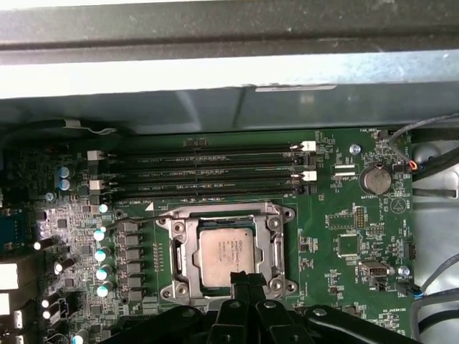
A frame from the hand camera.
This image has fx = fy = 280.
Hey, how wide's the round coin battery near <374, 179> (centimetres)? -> 2.3cm
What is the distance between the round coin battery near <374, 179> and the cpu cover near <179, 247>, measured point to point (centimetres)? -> 15.2cm
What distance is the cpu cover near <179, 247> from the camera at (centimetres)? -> 20.7cm
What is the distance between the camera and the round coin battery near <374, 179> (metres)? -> 0.207m
